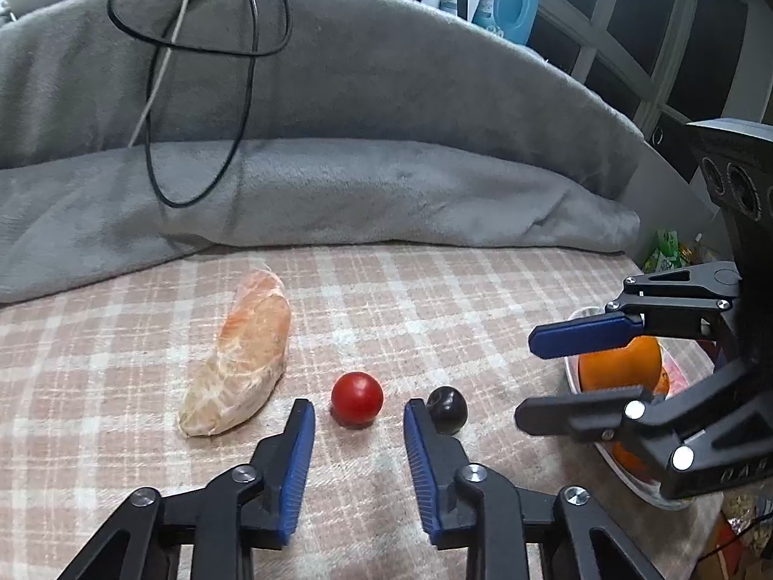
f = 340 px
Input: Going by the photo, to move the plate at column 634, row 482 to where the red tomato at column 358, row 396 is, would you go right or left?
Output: left
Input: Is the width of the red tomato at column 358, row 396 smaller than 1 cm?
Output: No.
